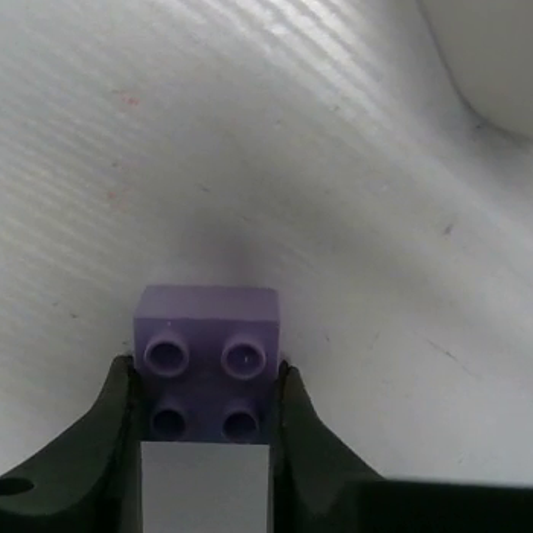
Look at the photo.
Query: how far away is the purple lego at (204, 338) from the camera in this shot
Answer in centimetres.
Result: 12.7 centimetres
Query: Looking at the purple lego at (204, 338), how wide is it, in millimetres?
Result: 31 millimetres
